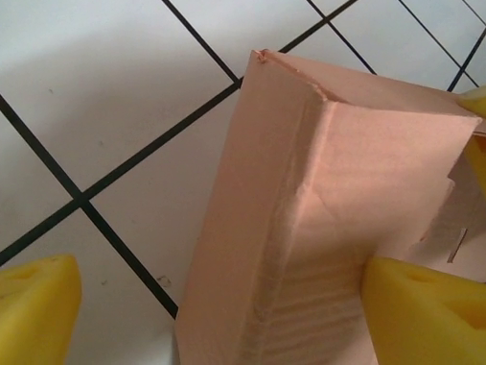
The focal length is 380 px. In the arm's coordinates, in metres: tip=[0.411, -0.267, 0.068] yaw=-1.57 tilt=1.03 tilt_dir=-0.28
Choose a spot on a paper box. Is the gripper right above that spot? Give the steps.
Paper box: at (341, 168)
Where the gripper would land: (220, 275)
Offset right in the image ≈ 0.009 m
Offset up in the image ≈ 0.015 m
Image right, in the arm's axes = (cos(yaw), sin(yaw)) = (cos(-1.57), sin(-1.57)) = (0.001, -1.000)
Image up, in the arm's axes = (-sin(yaw), cos(yaw)) = (1.000, 0.001)
Move = offset right × image right + offset up × image up = 0.009 × (0.001, -1.000) + 0.015 × (1.000, 0.001) = (0.015, -0.009) m
Goal = tip + move = (0.411, -0.267) + (0.015, -0.009) = (0.426, -0.276) m
Distance to move = √(0.015² + (-0.009)²) = 0.017 m
Lined up (within 0.02 m)? 0.017 < 0.02, so yes
